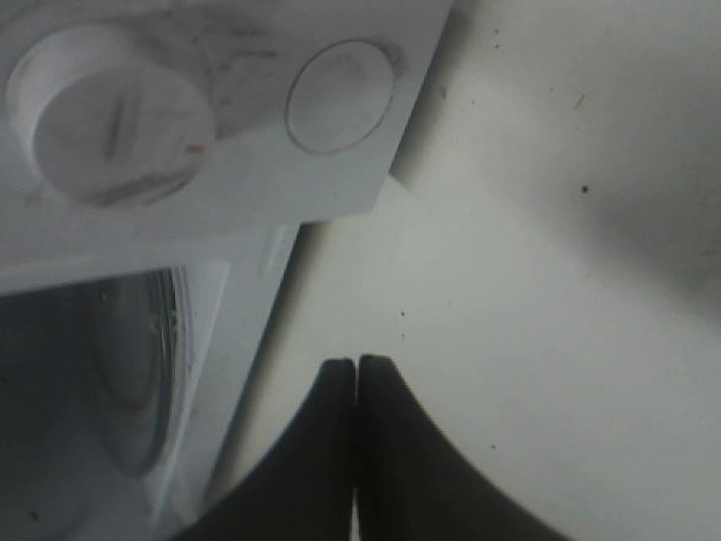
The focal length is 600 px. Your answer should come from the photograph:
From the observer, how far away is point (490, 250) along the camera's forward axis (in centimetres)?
19.4

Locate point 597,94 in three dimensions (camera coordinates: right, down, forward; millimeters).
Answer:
(61, -45, 155)

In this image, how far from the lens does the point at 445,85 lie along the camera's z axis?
0.642 feet

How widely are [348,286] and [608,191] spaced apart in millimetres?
128

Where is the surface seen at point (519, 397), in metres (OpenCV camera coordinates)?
(0.051, 0.041, 0.197)

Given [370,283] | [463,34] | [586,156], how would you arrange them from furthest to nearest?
[370,283] > [463,34] > [586,156]

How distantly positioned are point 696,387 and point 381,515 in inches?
4.22

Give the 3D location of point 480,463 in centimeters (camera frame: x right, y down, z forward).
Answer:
(4.2, 6.8, 21.7)

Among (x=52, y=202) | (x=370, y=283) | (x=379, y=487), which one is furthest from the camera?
(x=370, y=283)

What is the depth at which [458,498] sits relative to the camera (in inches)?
2.85

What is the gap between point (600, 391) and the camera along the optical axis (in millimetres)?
173

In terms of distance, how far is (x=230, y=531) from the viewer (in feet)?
0.21

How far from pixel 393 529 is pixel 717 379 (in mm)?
114

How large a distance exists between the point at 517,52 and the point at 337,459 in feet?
0.44

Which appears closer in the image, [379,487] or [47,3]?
[379,487]

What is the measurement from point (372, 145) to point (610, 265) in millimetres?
76

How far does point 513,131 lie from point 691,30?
53mm

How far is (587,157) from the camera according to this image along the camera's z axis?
16.1 centimetres

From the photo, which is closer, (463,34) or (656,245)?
(656,245)

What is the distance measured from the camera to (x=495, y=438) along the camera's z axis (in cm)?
20.9

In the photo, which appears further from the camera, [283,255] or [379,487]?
[283,255]

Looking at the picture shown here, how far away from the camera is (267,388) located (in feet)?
1.11

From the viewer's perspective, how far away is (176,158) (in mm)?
128
